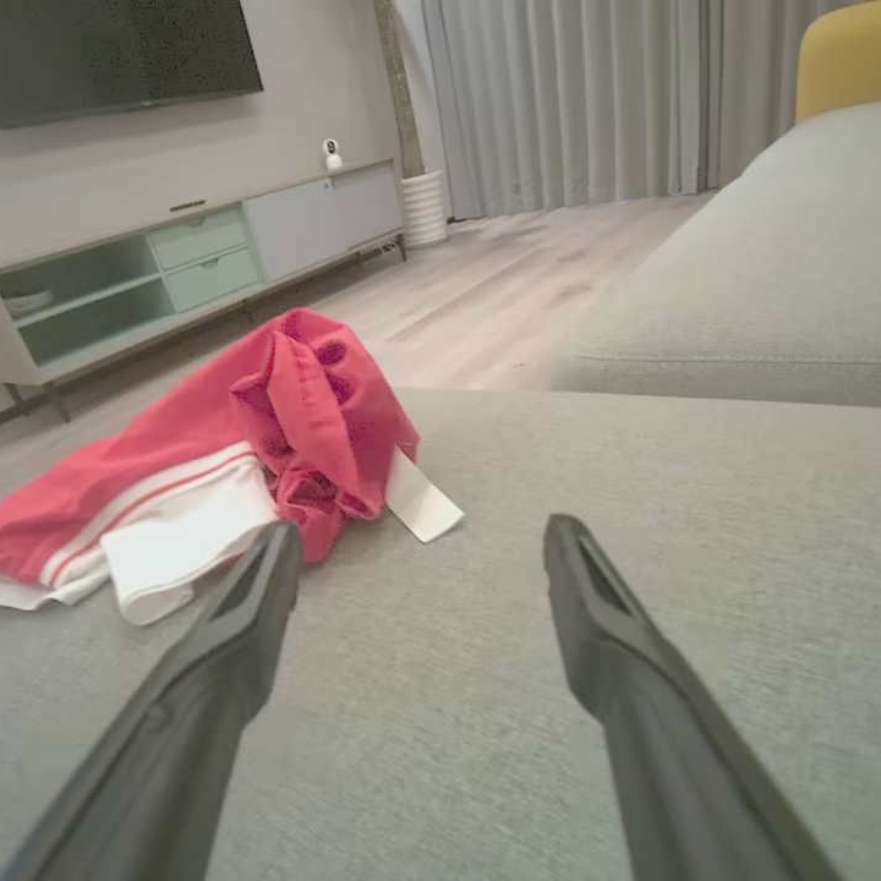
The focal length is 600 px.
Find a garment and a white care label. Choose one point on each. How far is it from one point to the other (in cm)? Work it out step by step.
Garment: at (269, 438), depth ~ 33.8 cm
White care label: at (421, 505), depth ~ 31.2 cm
Difference in the image plane ~ 9.3 cm
Depth difference = 33.8 - 31.2 = 2.6 cm
Total distance = sqrt(difference in the image plane**2 + depth difference**2) = sqrt(9.3**2 + 2.6**2) = 9.7 cm
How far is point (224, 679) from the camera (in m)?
0.077
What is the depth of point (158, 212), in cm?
238.8
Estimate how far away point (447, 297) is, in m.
2.292
